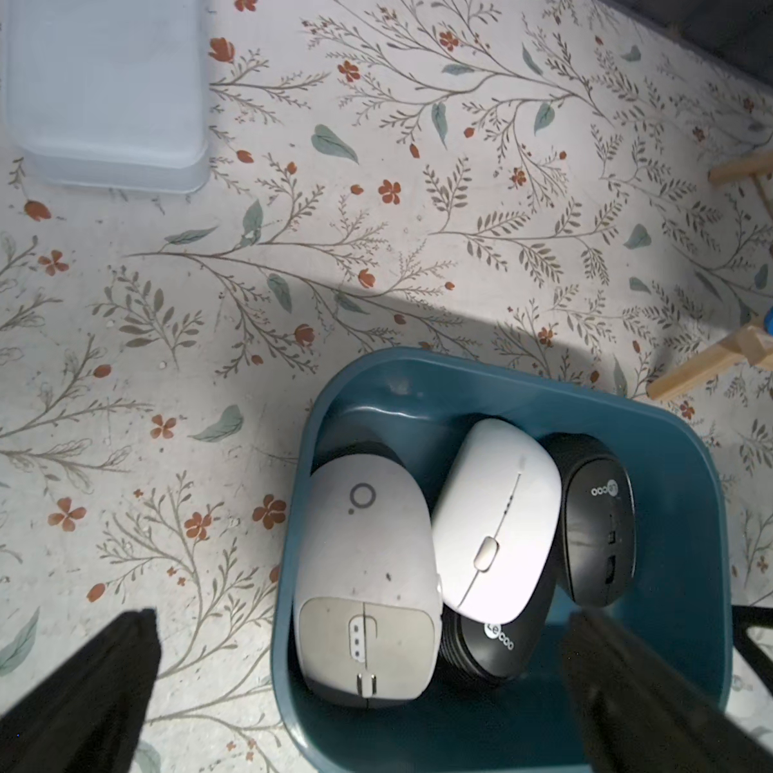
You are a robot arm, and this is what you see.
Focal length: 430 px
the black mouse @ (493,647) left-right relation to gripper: right
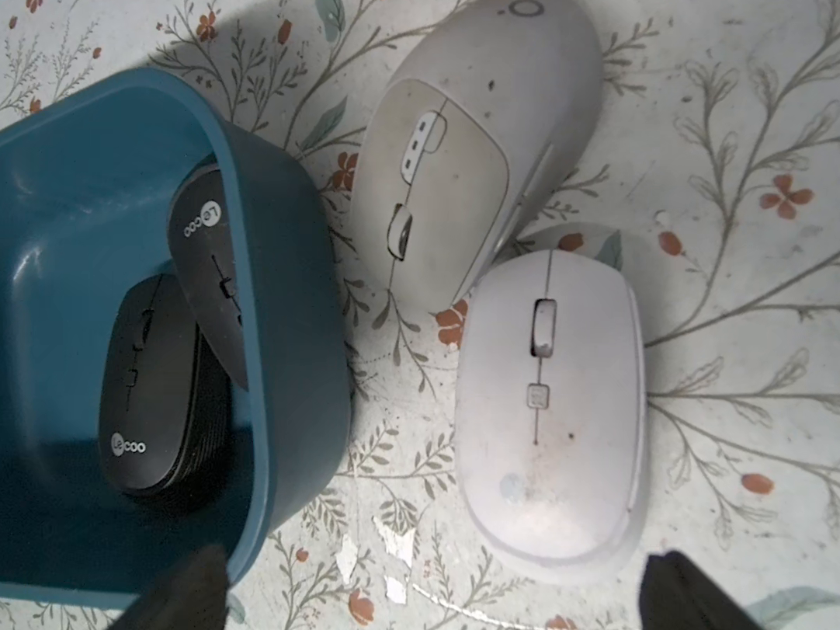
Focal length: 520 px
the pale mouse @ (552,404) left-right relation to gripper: right
